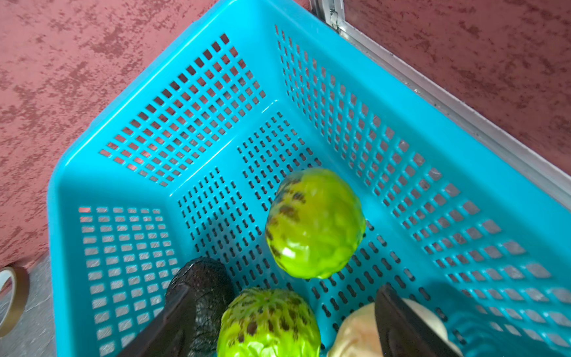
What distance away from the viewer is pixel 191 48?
0.20 meters

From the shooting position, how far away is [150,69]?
7.89 inches

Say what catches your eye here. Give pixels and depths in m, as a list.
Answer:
- teal basket [175,119]: 0.230 m
- beige fruit [352,341]: 0.136 m
- blackish fruit [206,282]: 0.185 m

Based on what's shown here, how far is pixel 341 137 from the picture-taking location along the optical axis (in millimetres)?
188

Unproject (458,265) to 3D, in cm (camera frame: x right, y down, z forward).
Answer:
(11.0, 5.1, 14.3)

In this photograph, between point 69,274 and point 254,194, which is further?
point 254,194

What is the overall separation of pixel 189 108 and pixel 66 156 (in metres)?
0.12

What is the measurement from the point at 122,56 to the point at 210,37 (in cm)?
12.0

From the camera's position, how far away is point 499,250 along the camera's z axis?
0.351 ft

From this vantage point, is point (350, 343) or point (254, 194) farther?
point (254, 194)

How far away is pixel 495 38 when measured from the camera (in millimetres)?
184

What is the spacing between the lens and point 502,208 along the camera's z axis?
0.306 ft

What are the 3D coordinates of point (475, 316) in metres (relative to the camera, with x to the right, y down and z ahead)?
(0.131, 0.089, 0.157)

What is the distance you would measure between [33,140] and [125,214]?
0.14m

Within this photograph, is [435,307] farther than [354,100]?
Yes

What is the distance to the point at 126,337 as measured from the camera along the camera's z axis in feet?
0.55

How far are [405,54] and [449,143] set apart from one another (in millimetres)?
236

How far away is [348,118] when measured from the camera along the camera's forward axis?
0.536 ft
